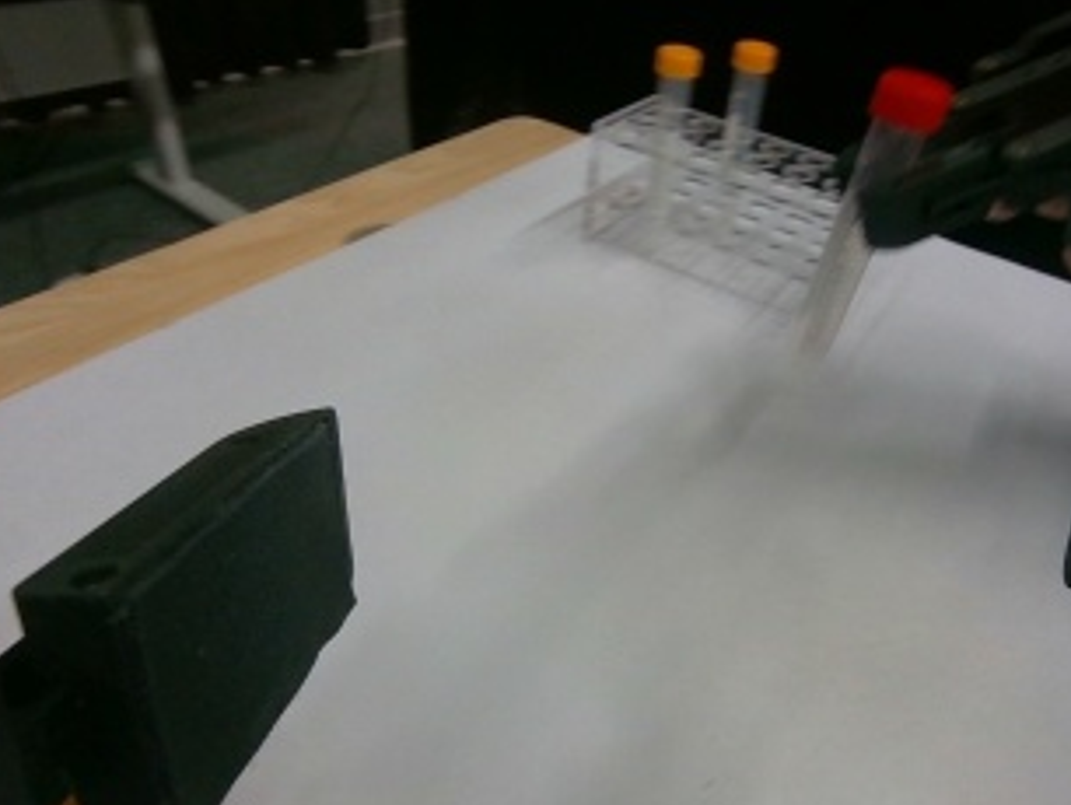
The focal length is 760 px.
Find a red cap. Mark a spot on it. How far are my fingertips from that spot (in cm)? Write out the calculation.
Where the fingertips would meet: pixel (701, 464), depth ≈ 11.4 cm
Red cap: pixel (911, 92), depth ≈ 21.9 cm
Ahead = object depth − fingertip depth = 21.9 − 11.4 = 10.5 cm
Right of the fingertips ≈ 7.0 cm
Down from the fingertips ≈ -10.1 cm
Straight-line distance = √(ahead² + right² + down²) = √(10.5² + 7.0² + (-10.1)²) = 16.2 cm
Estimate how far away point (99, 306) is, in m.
0.40
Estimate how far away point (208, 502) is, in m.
0.07
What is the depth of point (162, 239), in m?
1.53
